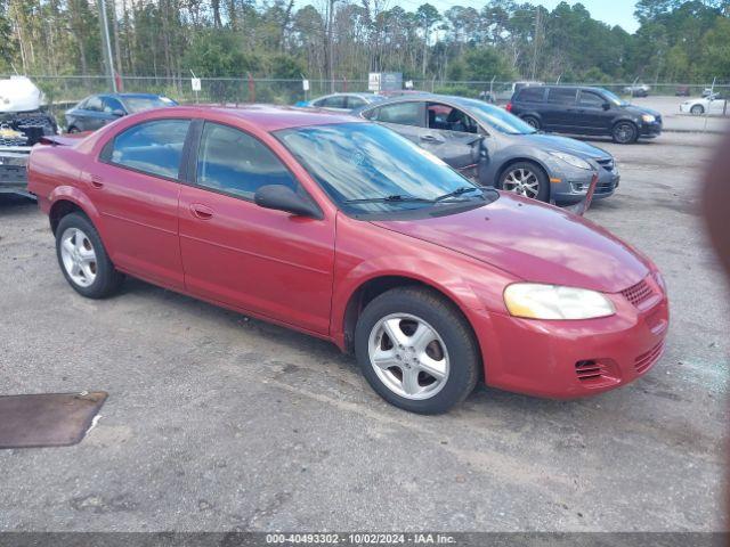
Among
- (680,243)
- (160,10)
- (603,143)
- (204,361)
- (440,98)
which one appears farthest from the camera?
(160,10)

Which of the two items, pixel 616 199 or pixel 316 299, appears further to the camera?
pixel 616 199

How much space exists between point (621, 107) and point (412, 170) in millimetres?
16729

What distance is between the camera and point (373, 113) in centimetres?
931

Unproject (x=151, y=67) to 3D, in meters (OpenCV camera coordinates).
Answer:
(-15.28, -14.71, 43.47)

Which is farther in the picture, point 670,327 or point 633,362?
point 670,327

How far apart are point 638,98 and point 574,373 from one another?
162 feet

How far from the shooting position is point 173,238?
163 inches

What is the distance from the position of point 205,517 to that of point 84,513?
1.68ft

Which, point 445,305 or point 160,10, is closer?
point 445,305

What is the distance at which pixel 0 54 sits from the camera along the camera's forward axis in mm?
31547

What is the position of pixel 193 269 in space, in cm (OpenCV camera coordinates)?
(-117, -3, 413)

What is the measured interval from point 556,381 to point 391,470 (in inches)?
35.7

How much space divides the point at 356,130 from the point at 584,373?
2318mm

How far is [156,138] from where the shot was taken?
174 inches

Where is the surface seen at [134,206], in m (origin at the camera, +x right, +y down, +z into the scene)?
(-1.64, -0.48, 4.33)

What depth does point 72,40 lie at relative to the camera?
40312mm

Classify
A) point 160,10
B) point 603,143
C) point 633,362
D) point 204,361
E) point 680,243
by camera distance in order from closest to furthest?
1. point 633,362
2. point 204,361
3. point 680,243
4. point 603,143
5. point 160,10

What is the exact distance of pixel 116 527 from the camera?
2479 millimetres

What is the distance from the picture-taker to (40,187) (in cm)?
512

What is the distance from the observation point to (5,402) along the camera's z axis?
341cm

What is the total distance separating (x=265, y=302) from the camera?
3.82 meters

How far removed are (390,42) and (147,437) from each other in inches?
2382
